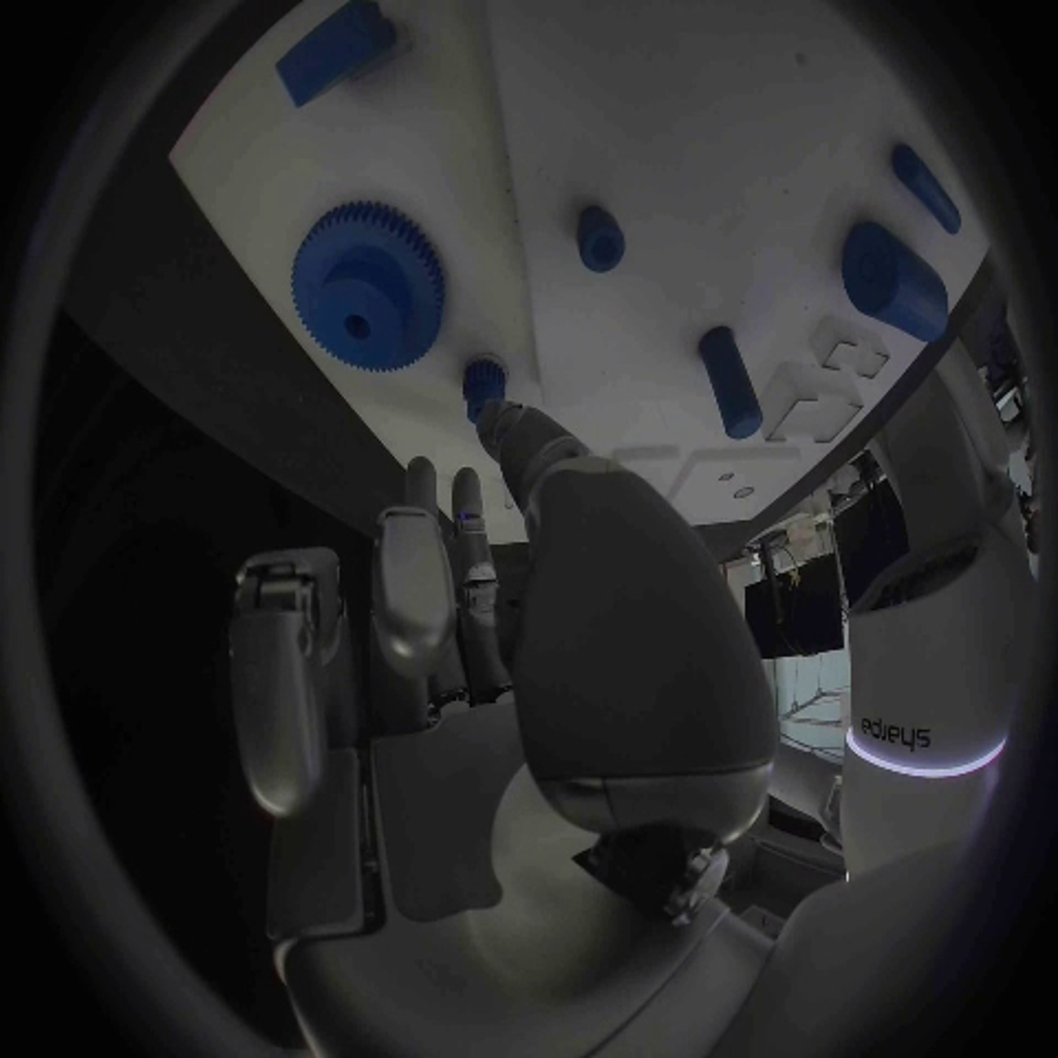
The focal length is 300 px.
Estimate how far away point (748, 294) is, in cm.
8.1
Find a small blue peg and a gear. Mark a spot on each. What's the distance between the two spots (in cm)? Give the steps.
Small blue peg: pixel (483, 386), depth ≈ 13.1 cm
Gear: pixel (369, 272), depth ≈ 7.6 cm
Offset across the image ≈ 3.6 cm
Depth offset = 13.1 - 7.6 = 5.5 cm
Distance = √(offset across the image² + depth offset²) = √(3.6² + 5.5²) = 6.6 cm
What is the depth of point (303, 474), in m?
0.22
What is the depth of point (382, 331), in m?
0.09
